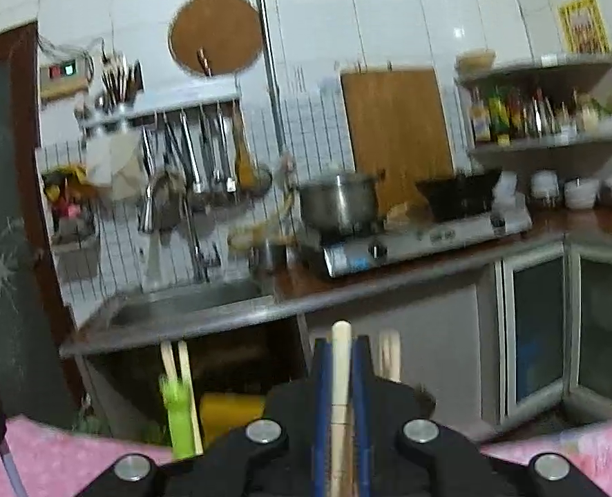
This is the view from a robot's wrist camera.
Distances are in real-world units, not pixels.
Judging from the image, how far is pixel x=324, y=313 from pixel x=121, y=148? Tell me briefly.
That's roughly 0.84 metres.
Is it the case that pixel x=154, y=305 is closer to the camera than pixel x=274, y=45?
Yes.
Please identify which of pixel x=610, y=415 and pixel x=316, y=413 is nearest the camera. Tell me briefly.
The closer one is pixel x=316, y=413.
Distance of pixel x=274, y=45 relative to pixel x=450, y=353? Tell me briefly.
My estimate is 1.26 metres.
Compare the depth of pixel x=121, y=148 and pixel x=324, y=313; which is closer to the camera? Tell me briefly.
Pixel x=324, y=313, I think.
How far away from the viewer does pixel x=450, y=353 sit? Tell me briefly.
The depth is 1.23 metres.
Checking: how far is pixel x=610, y=415 from pixel x=316, y=413? Tell me briefly.
Approximately 1.51 metres.
